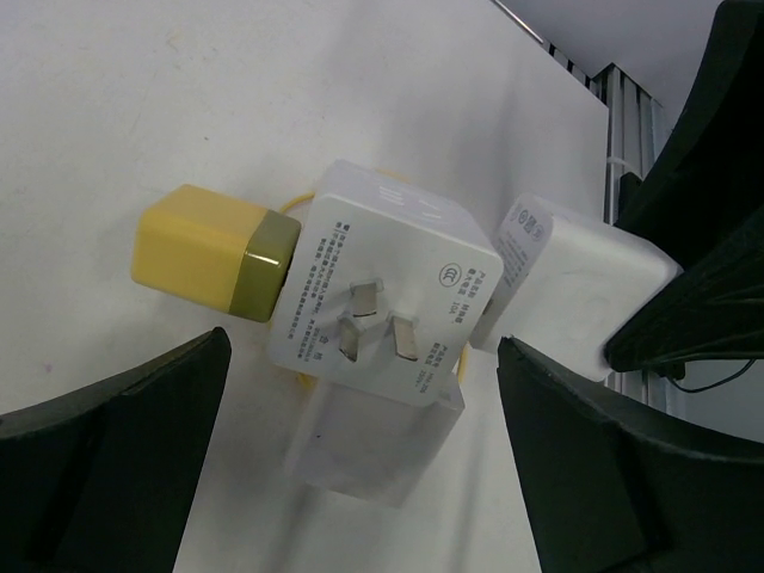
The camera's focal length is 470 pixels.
[request] Test: the yellow plug width greater than 20 millimetres?
[reply] yep
[request] How far off is the white adapter cube located at <362, 444> from whoever took this picture?
[reply] 164 millimetres, roughly.
[request] From where this photo was taken, how far away is the yellow plug?
[reply] The yellow plug sits about 133 millimetres away.
[request] How far would I have to move to get from the white adapter cube located at <362, 444> to the yellow plug located at <213, 250> in a straight line?
[reply] 83 millimetres
